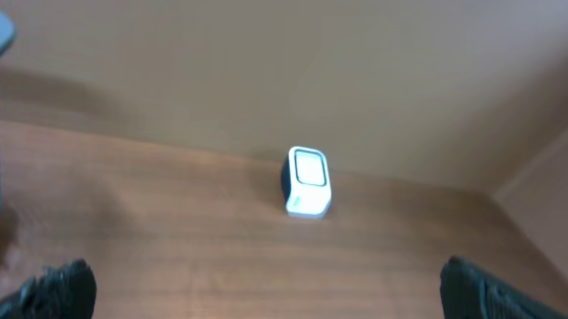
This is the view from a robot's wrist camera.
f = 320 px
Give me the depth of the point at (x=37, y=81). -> It's roughly 54.4 cm from the lens.
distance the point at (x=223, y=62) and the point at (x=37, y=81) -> 32.4 cm or so.
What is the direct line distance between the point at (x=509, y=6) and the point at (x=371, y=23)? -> The distance is about 27.5 cm.
